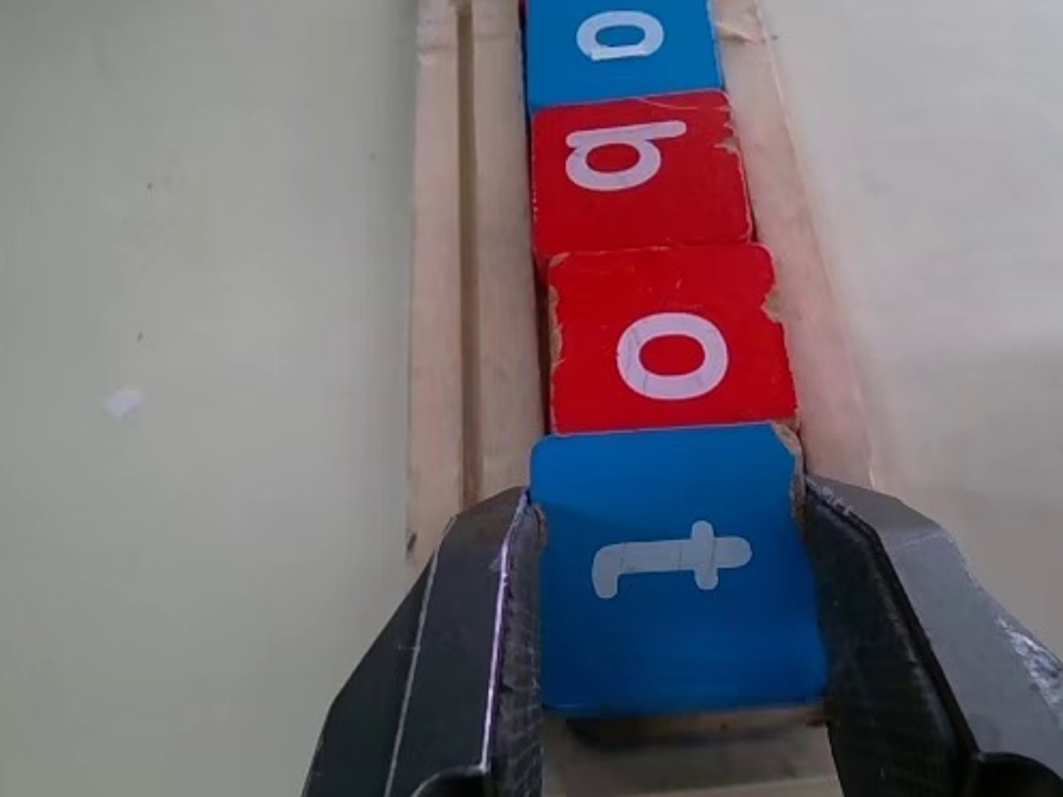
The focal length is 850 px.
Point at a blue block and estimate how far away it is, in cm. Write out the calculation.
Pixel: (678, 583)
Edges: (669, 431), (687, 711)
Apparent size = sqrt((687 - 669)^2 + (711 - 431)^2) = 281 px
Actual size: about 3.2 cm
Depth = focal length * actual size / apparent size = 850 * 3.2 / 281 = 9.7 cm
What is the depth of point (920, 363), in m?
0.122
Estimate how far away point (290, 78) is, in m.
0.153
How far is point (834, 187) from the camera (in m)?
0.139
